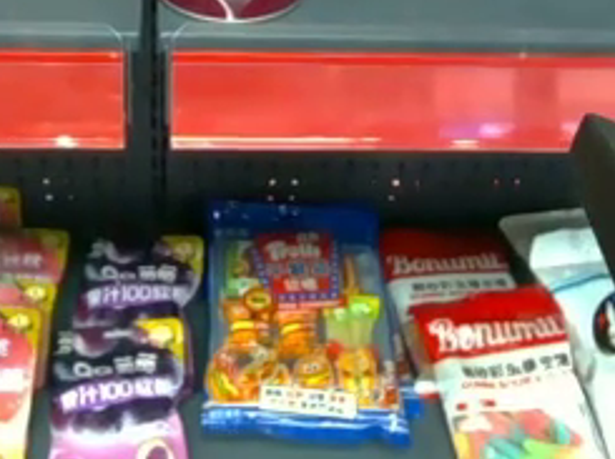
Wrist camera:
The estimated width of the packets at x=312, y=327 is 15.7 cm.
